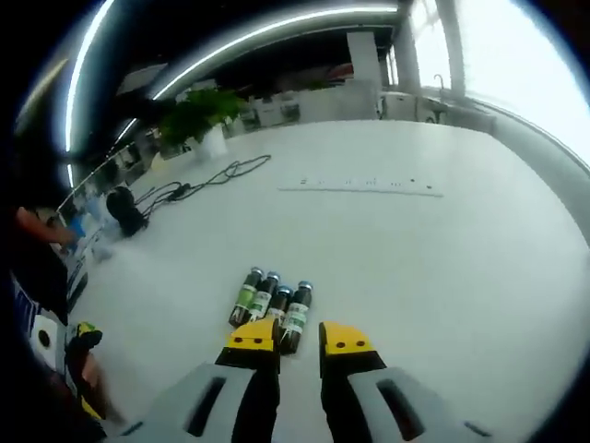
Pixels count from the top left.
### Relative to the camera, is pixel (451, 300) nearer than the wide white table at (442, 268)? Return a boolean.
true

### Camera distance of pixel (412, 298) (cm)? A rough figure will do.
16 centimetres from the camera.

### Camera-to-pixel (239, 195) range (cm)? A rough figure will do.
38 centimetres.

### Which is nearer in depth, pixel (273, 77) or pixel (218, 246)?
Looks like pixel (218, 246).

### Depth-wise, pixel (345, 146) or pixel (369, 221): which comes first?
It looks like pixel (369, 221) is nearer.

